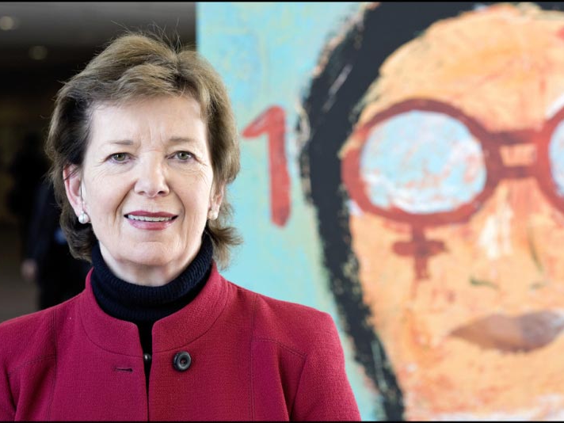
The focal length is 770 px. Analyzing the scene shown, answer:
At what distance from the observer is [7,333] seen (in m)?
1.59

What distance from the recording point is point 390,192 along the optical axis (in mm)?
3506

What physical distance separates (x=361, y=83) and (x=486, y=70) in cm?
59

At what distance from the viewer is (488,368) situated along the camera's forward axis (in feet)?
11.6

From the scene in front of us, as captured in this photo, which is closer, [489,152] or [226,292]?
[226,292]

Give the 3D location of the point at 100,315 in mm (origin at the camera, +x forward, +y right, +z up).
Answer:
(1575, -368, -212)

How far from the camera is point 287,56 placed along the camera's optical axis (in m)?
3.44

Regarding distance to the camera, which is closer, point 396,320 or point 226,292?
point 226,292

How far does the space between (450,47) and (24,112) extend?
39.6 ft

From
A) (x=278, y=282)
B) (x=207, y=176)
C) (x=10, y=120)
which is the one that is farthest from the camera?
(x=10, y=120)

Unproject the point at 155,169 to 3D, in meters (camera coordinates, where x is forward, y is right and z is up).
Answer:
(1.52, -0.25, 0.08)

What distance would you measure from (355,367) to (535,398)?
2.80 feet

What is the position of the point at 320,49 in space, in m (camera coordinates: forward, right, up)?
(3.44, 0.17, 0.72)

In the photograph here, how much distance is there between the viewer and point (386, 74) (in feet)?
11.4

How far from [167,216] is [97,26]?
5.49m

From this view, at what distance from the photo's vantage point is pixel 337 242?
137 inches

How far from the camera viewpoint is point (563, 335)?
3.58 metres

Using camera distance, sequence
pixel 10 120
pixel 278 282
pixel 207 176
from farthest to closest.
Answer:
pixel 10 120, pixel 278 282, pixel 207 176

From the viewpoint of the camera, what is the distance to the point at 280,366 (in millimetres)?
1562

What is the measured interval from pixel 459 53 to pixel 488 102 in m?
0.26

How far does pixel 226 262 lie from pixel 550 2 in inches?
93.3

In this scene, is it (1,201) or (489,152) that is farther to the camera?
(1,201)

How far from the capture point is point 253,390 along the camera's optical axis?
1.52 meters
